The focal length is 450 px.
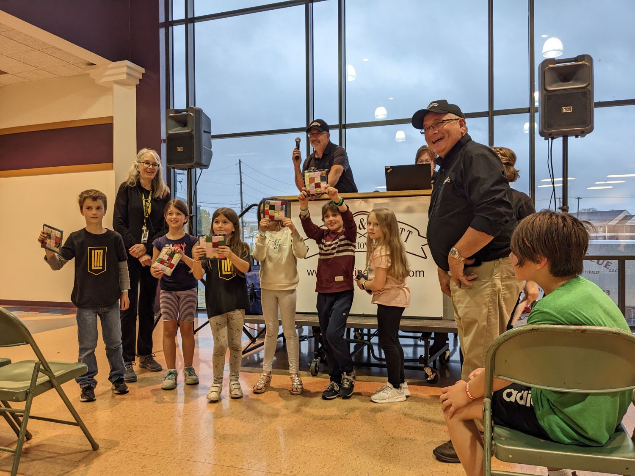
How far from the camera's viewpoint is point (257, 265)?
4.65 metres

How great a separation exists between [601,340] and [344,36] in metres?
6.29

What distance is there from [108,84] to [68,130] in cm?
116

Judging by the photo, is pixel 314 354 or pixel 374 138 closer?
pixel 314 354

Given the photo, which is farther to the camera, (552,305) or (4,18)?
(4,18)

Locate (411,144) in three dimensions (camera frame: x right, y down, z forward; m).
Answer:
(1.29, -1.29, 6.27)

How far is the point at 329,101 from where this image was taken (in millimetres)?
6520

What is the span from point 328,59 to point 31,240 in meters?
5.72

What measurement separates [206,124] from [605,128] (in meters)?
4.85

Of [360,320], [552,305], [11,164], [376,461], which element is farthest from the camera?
[11,164]

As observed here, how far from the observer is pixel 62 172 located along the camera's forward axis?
746cm

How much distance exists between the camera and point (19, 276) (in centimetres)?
768

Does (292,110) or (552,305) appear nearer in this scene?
(552,305)

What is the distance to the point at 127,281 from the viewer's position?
321 cm

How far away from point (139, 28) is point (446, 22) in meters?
4.61

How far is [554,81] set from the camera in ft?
11.7

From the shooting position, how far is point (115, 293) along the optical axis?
311 cm

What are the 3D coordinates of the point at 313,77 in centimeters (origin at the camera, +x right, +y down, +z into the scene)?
(-5, -234, 663)

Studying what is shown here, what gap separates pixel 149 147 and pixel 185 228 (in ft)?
6.90

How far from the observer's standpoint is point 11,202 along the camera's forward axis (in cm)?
778

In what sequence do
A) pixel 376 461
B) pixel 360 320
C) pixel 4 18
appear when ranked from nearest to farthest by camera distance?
1. pixel 376 461
2. pixel 360 320
3. pixel 4 18

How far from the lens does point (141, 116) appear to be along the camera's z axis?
706cm

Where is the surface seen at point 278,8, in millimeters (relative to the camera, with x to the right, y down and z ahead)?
(-590, -3463, 6852)
